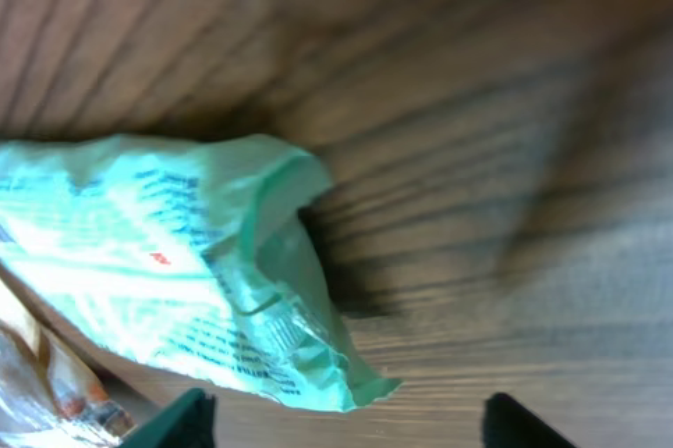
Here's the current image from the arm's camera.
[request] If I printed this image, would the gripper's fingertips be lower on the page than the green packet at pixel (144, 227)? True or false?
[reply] True.
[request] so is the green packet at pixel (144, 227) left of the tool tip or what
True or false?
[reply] True.
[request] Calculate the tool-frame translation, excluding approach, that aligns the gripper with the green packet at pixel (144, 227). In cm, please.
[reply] Left: 4.2 cm, up: 3.9 cm.
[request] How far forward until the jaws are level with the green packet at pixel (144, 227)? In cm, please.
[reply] 0.9 cm.
